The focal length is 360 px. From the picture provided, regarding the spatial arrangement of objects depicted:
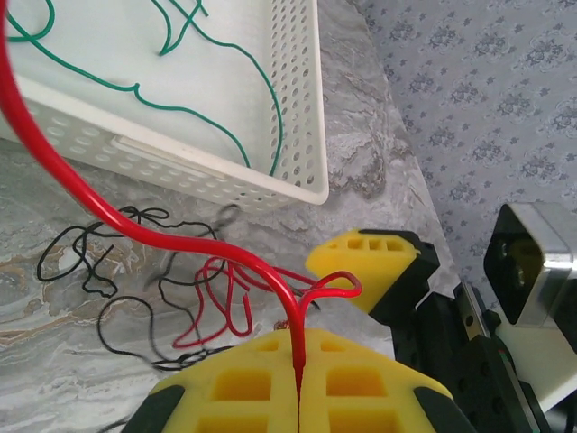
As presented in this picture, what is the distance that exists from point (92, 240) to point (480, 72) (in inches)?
26.60

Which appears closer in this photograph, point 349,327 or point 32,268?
point 32,268

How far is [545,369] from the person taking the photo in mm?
149

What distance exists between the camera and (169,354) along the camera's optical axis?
0.812ft

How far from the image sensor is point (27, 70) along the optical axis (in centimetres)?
23.2

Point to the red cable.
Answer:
[296, 327]

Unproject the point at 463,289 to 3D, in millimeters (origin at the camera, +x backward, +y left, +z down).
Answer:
(-202, -98, 41)

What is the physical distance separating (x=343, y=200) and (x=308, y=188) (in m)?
0.16

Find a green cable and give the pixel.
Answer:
[222,126]

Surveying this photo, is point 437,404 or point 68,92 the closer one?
point 437,404

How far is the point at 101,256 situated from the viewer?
9.25 inches

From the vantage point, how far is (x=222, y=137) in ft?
1.10

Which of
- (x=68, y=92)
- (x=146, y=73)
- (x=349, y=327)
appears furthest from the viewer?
(x=349, y=327)

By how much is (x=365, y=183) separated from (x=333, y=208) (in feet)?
0.31

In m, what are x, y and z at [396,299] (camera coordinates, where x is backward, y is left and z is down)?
(-0.226, -0.066, 0.052)

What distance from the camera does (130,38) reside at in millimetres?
294

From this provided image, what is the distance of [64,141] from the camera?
8.29 inches

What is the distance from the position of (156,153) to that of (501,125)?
2.057 feet

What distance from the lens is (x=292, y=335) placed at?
0.07 metres
